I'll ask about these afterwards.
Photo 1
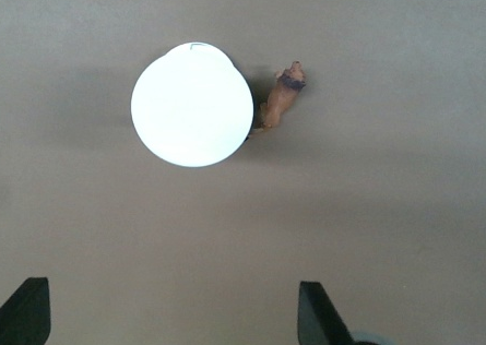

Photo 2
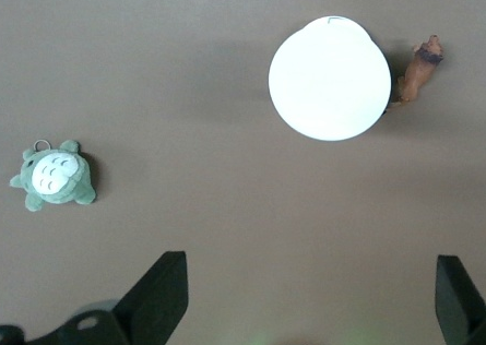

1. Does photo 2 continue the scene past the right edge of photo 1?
no
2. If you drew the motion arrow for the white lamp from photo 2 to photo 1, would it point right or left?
left
